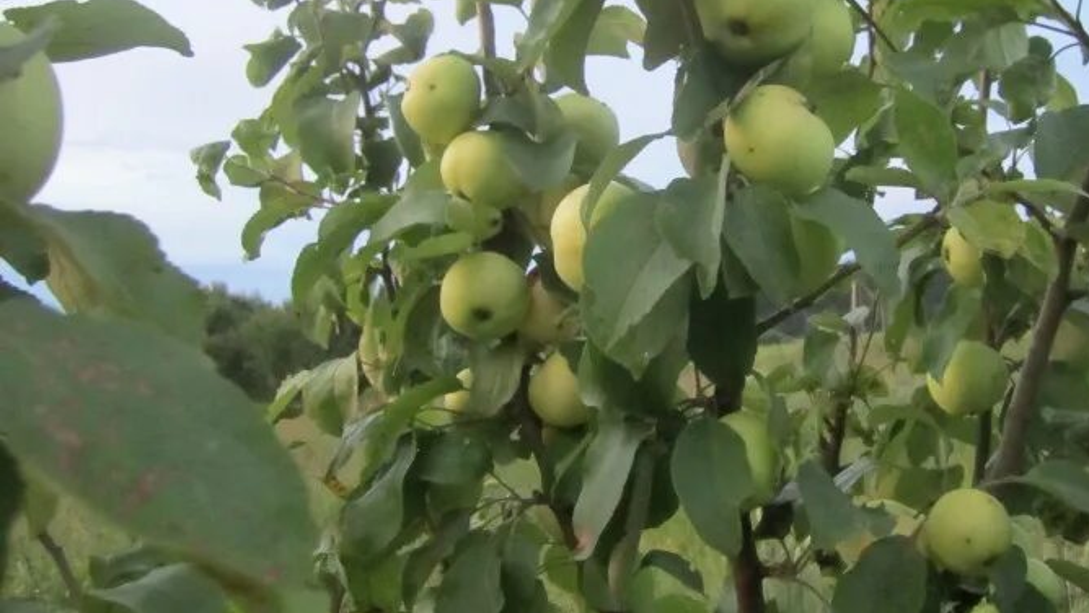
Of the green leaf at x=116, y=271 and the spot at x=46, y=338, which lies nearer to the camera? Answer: The spot at x=46, y=338 is closer.
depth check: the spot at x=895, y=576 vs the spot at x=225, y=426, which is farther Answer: I think the spot at x=895, y=576.
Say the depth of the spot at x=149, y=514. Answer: Approximately 59.2 centimetres.
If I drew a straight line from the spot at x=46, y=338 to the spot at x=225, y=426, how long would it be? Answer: Around 5.9 centimetres, point to point.
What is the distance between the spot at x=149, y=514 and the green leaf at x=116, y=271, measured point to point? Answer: Just about 15.7 centimetres.
